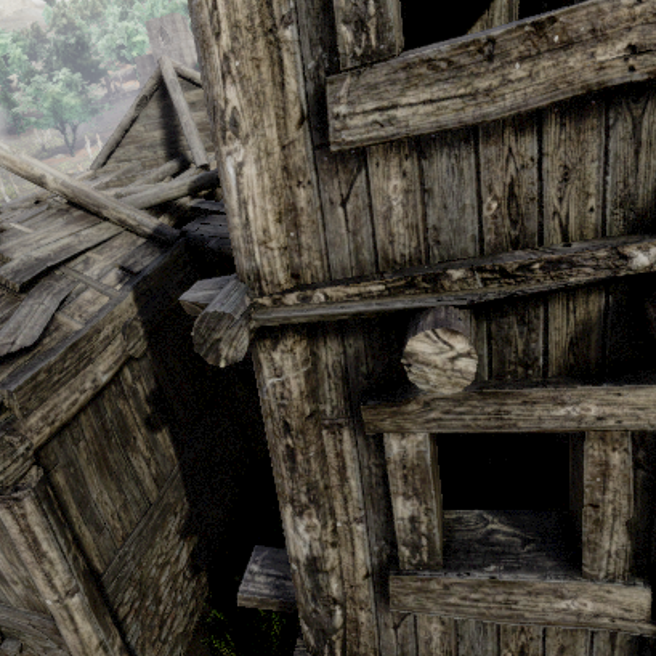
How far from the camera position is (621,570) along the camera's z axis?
10.1 feet

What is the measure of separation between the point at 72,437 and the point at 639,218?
6254 mm

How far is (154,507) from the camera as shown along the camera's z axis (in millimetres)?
7700

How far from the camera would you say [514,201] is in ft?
7.70

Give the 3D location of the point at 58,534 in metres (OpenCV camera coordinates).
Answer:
(-3.04, 2.31, 5.65)

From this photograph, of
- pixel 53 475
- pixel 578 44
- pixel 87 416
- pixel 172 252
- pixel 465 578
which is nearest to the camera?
pixel 578 44

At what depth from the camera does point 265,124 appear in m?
2.33

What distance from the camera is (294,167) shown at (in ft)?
7.99

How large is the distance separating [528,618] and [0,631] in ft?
22.9

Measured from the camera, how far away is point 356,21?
2.05 m

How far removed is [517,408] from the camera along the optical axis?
2.70m

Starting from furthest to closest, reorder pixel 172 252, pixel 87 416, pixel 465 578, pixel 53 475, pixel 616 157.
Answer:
pixel 172 252, pixel 87 416, pixel 53 475, pixel 465 578, pixel 616 157

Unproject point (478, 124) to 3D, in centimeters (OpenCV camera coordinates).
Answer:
(61, -85, 215)

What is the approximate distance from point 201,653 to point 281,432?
7.25 meters

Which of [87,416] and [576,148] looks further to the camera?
[87,416]

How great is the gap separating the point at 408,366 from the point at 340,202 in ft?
2.72

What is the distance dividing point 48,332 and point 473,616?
5.62 metres

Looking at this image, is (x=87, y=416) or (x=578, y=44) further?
(x=87, y=416)

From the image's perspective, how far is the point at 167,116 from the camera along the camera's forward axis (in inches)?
666

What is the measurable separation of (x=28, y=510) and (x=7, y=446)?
73 cm

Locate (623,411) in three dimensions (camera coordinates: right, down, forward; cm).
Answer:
(131, 36, 260)

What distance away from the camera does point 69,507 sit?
244 inches

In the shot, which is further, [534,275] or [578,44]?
[534,275]
